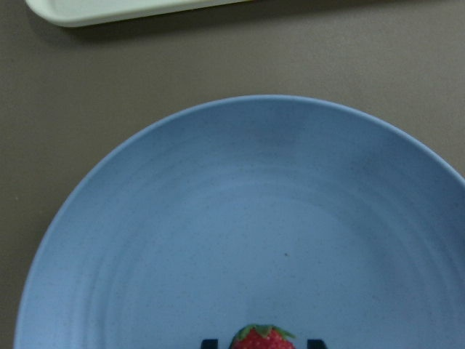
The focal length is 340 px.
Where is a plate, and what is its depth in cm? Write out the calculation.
Pixel: (291, 212)
Edge pixels: (239, 97), (239, 327)
Size in pixels = 327 - 97 = 230 px
Physical size ≈ 11.4 cm
Distance = focal length × physical size / size in pixels = 340 × 11.4 / 230 = 16.9 cm
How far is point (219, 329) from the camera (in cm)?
17.0
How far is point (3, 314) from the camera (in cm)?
18.4
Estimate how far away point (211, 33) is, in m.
0.20
